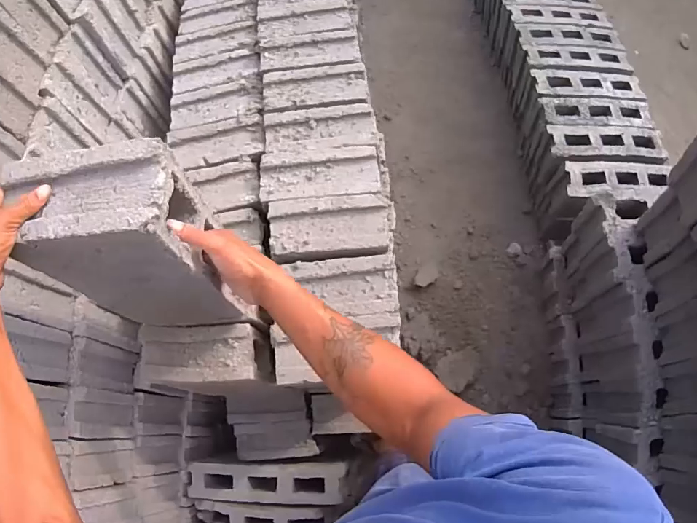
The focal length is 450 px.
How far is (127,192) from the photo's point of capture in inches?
14.77

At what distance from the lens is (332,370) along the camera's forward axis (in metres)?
0.445

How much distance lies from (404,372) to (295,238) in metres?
0.377

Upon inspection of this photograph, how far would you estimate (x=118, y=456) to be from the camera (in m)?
0.789

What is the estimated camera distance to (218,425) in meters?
1.240

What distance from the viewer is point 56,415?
65.3cm

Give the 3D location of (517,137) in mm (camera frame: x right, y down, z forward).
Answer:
(658, -475, 1593)

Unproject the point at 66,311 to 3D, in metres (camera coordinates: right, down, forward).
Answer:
(-0.517, 0.092, 0.703)

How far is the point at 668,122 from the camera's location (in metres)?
1.603

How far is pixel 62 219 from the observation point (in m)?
0.356

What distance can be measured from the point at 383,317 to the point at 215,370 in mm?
289

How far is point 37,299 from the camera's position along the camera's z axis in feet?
2.086

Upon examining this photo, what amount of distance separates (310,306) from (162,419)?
0.748 metres

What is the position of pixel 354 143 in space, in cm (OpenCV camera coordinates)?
(1.2, -21.6, 80.0)

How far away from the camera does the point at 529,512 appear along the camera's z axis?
0.637 feet

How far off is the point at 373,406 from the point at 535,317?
3.469ft
